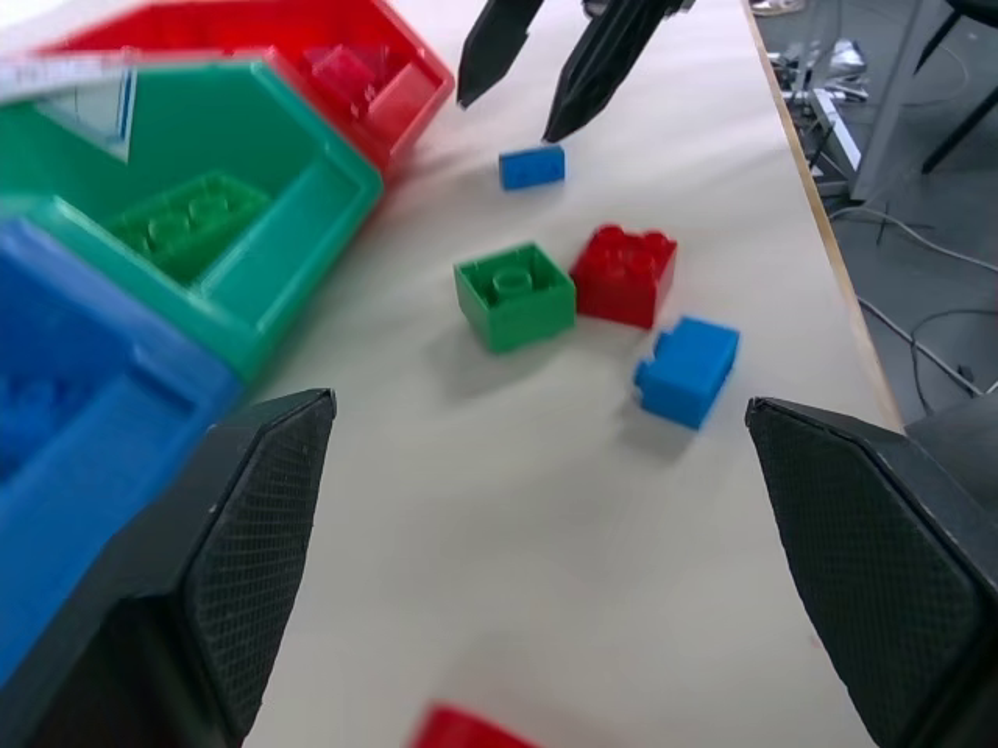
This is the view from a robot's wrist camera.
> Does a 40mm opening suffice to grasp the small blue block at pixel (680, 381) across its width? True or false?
True
